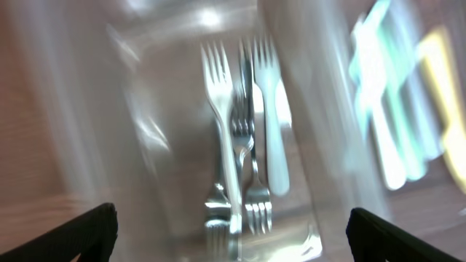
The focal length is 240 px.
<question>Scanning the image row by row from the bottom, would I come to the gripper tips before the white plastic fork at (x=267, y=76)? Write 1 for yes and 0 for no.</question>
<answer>1</answer>
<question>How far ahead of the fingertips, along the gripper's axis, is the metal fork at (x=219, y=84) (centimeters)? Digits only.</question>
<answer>17.6</answer>
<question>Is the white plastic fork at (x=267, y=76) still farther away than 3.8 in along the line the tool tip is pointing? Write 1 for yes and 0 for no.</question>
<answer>1</answer>
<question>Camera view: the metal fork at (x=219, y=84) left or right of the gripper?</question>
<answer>left</answer>
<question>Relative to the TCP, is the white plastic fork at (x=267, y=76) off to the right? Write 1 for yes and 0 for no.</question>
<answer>1</answer>
